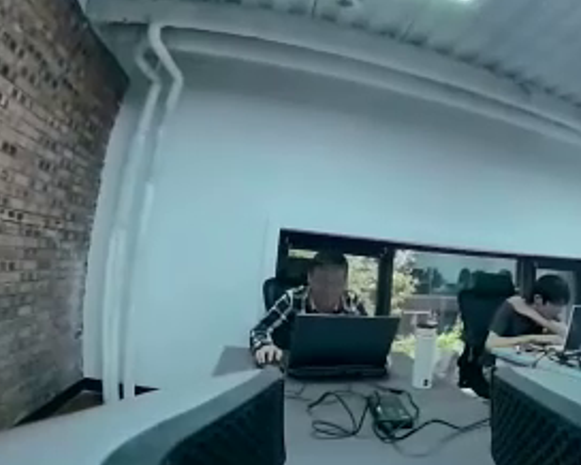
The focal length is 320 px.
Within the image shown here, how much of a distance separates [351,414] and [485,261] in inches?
97.16

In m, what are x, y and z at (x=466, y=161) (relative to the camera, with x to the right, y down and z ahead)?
(1.510, -0.636, 2.465)

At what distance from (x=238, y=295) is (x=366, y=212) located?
111.7cm

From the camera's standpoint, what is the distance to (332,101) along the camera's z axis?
2.43 meters

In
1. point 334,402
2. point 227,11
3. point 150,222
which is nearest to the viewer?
point 334,402

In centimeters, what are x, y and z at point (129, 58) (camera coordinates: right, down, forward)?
(-118.7, -118.5, 210.6)

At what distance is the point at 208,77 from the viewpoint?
238.9 cm

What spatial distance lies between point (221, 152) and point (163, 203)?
1.768ft

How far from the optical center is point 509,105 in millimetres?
1957

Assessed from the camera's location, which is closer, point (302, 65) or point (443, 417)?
point (443, 417)

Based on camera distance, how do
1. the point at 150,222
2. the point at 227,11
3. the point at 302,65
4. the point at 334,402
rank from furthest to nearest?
the point at 150,222, the point at 302,65, the point at 227,11, the point at 334,402

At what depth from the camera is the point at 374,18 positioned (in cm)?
202.4

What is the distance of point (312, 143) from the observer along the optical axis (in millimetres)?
2403

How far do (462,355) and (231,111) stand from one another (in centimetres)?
238.5

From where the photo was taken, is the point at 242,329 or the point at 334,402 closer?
the point at 334,402

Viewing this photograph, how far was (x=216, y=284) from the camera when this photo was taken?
228.0 centimetres

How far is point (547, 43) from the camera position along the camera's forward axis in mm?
1672

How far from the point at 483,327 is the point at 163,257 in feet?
7.31

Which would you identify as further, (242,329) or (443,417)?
(242,329)

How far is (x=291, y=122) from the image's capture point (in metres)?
2.40

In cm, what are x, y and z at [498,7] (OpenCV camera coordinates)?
(129.0, -153.4, 154.8)

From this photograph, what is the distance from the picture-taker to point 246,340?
89.48 inches

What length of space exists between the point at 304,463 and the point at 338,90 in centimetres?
249.0
